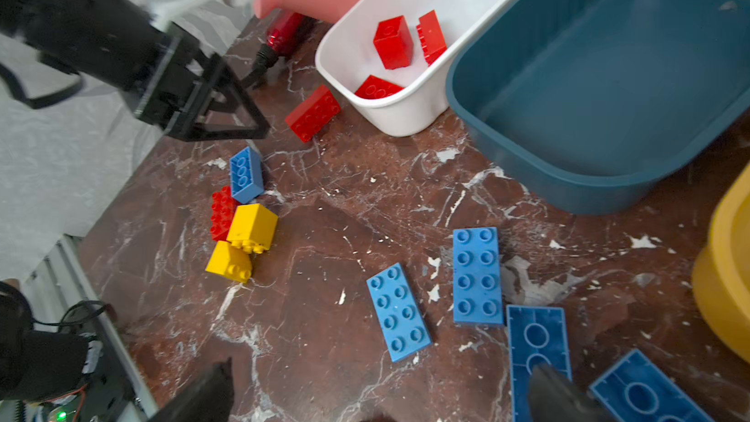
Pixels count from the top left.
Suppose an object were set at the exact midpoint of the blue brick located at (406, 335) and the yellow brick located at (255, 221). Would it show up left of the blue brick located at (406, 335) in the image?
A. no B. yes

B

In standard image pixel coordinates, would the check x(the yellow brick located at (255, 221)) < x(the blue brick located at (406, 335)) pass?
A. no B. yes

B

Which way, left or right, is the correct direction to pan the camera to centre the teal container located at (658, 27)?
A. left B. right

B

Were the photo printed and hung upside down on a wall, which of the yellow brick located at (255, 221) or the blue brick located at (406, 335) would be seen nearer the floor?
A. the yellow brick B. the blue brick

A

